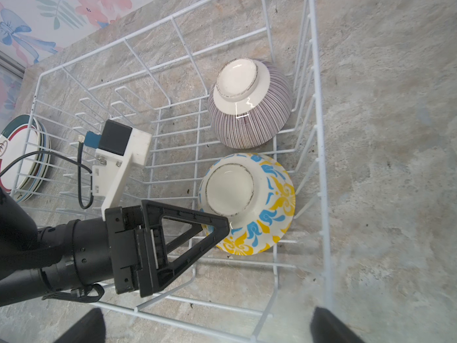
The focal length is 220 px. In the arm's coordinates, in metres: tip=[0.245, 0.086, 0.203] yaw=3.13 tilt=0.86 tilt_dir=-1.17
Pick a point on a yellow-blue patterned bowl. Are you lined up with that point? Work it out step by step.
Yellow-blue patterned bowl: at (245, 188)
Going straight down, the gripper lands at: (273, 286)
Gap right in the image ≈ -0.005 m
Gap up in the image ≈ 0.089 m
Image right, in the arm's axes = (cos(yaw), sin(yaw)) = (cos(3.13), sin(3.13)) = (-1.000, 0.012)
Image up, in the arm's axes = (-sin(yaw), cos(yaw)) = (-0.012, -1.000)
Move = gap right × image right + gap up × image up = -0.005 × (-1.000, 0.012) + 0.089 × (-0.012, -1.000) = (0.004, -0.089) m
Target = tip + move = (0.245, 0.086) + (0.004, -0.089) = (0.249, -0.003) m
Distance to move = √(0.004² + (-0.089)²) = 0.089 m
Lined up (within 0.02 m)? 0.089 ≥ 0.02, so no
